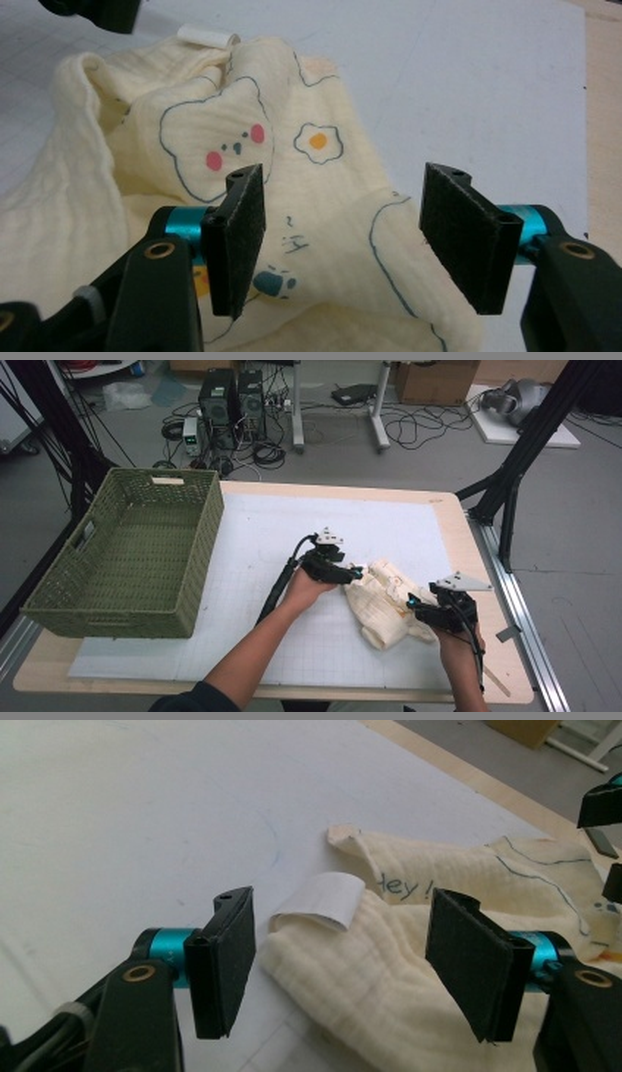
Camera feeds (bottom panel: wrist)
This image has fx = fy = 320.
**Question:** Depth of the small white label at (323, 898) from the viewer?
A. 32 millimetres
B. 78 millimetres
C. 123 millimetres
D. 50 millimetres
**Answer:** C. 123 millimetres

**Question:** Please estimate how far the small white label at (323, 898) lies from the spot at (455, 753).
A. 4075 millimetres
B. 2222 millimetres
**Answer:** B. 2222 millimetres

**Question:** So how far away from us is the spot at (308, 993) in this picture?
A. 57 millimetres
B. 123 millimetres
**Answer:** B. 123 millimetres

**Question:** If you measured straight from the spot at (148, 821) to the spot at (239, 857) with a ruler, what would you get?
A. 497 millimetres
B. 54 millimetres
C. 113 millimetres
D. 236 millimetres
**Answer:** B. 54 millimetres

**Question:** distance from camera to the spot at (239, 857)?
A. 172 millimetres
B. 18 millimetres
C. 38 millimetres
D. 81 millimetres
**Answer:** A. 172 millimetres

